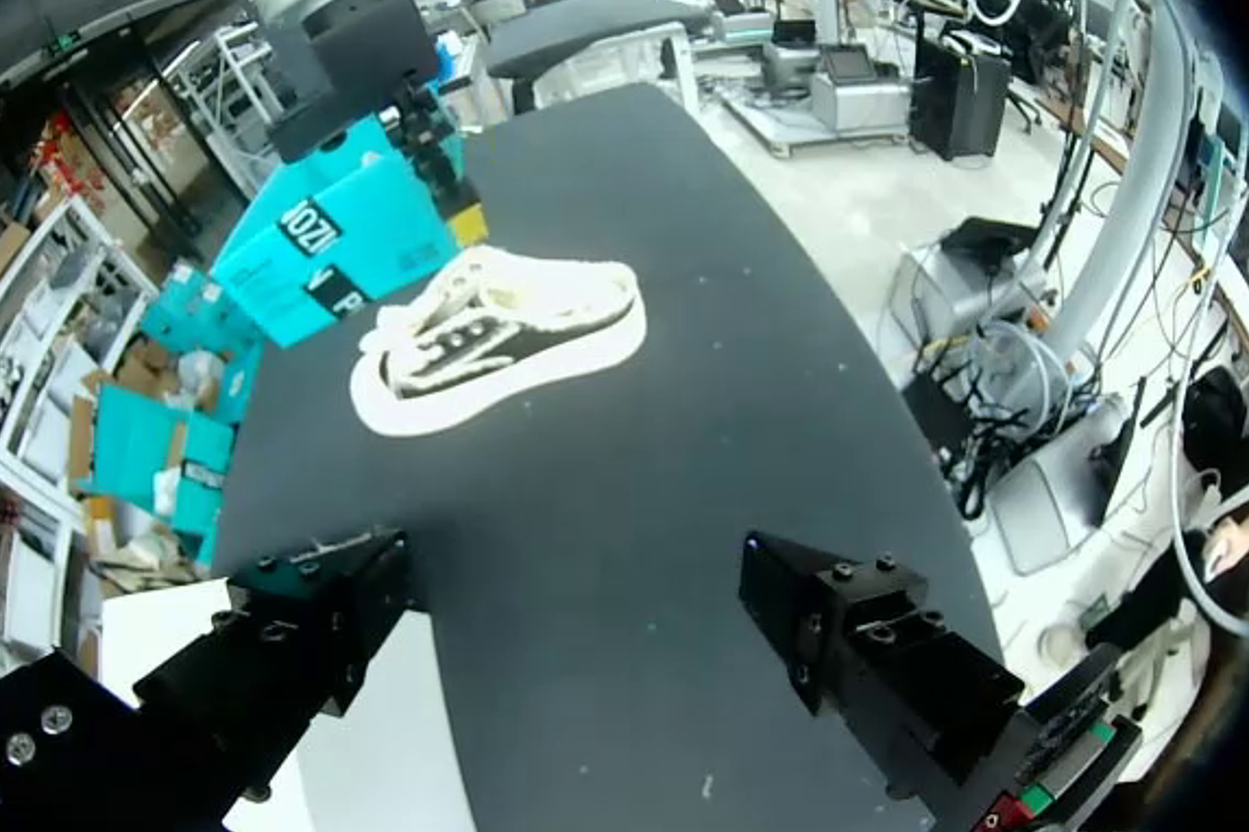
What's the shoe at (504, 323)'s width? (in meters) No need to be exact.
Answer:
0.12 m
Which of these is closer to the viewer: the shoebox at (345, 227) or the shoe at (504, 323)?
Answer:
the shoe
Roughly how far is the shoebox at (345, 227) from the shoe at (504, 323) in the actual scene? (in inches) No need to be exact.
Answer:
11 in
